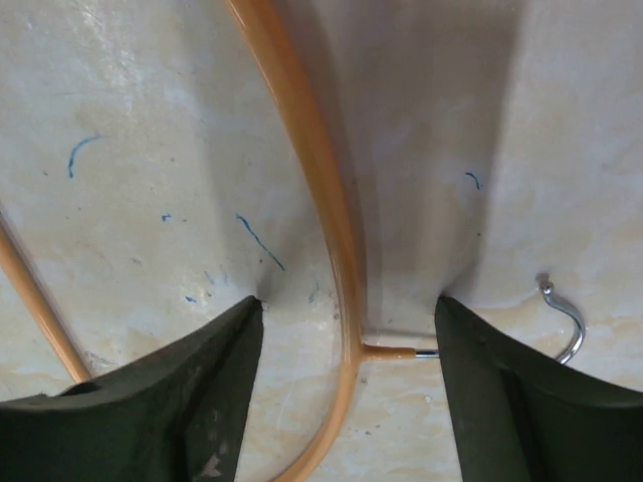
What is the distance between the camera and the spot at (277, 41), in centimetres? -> About 9.9 centimetres.
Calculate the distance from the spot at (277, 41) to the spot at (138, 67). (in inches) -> I get 1.4 inches.
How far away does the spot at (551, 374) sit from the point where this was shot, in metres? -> The camera is 0.078 metres from the spot at (551, 374).
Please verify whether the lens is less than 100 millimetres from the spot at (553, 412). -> Yep
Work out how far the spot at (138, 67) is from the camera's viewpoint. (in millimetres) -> The spot at (138, 67) sits about 108 millimetres away.
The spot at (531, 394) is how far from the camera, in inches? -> Somewhere near 2.6 inches.
